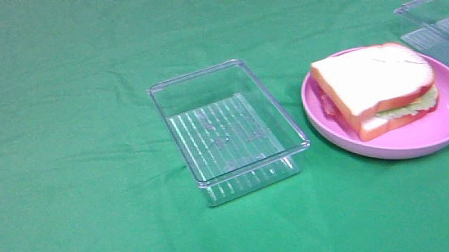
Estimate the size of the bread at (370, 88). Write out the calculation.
Physical span ≈ 13.2 cm
Edge pixels: (334, 104), (429, 64)
Span in the image = √((429 − 334)² + (104 − 64)²) = 103 px
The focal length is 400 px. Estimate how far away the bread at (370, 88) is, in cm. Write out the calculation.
Distance = focal length × physical span ÷ span in the image = 400 × 13.2 ÷ 103 = 51.3 cm
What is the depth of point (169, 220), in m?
0.440
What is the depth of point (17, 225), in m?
0.445
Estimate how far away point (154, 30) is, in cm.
70.4
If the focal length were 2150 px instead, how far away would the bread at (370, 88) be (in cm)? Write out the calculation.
Distance = focal length × physical span ÷ span in the image = 2150 × 13.2 ÷ 103 = 275.5 cm
